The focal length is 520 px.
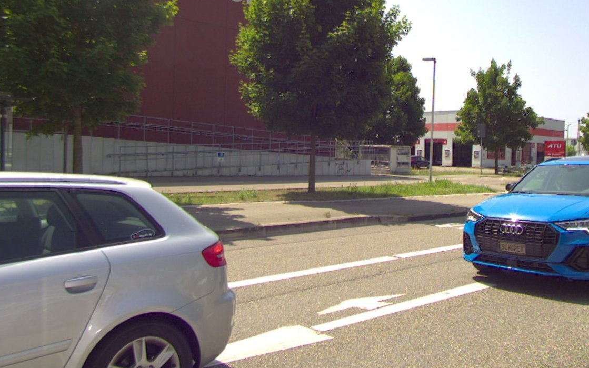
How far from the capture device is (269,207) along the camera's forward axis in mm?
13211

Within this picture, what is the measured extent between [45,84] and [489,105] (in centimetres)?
3485

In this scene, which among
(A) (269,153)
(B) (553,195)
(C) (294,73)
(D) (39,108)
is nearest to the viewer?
(B) (553,195)

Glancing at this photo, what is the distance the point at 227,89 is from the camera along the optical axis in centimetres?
2865

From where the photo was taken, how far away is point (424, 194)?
1876cm

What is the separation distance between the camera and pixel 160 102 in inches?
1038

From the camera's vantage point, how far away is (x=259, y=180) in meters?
23.1

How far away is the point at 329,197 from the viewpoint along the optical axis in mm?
16679

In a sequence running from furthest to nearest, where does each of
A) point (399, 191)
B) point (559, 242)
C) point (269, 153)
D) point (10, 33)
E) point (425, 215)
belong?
point (269, 153) > point (399, 191) > point (425, 215) > point (10, 33) > point (559, 242)

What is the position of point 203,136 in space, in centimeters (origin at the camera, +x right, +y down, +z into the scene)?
(-480, -247, 2800)

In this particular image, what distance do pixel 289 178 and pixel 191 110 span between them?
258 inches

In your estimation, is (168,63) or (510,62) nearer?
(168,63)

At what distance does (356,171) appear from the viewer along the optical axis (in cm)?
3066

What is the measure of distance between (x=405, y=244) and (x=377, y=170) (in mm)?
24651

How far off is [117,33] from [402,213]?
8.28 meters

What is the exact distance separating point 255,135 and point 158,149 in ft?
22.3

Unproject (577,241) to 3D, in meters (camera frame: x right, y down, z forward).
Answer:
(3.12, 0.61, 5.65)

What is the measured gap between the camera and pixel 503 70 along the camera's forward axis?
37.9m

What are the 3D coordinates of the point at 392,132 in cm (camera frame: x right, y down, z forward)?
(755, -384, 3987)

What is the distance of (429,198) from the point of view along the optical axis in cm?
1752

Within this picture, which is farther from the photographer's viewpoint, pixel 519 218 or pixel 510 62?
pixel 510 62

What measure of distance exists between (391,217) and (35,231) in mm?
10607

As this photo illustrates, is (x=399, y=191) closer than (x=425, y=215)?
No
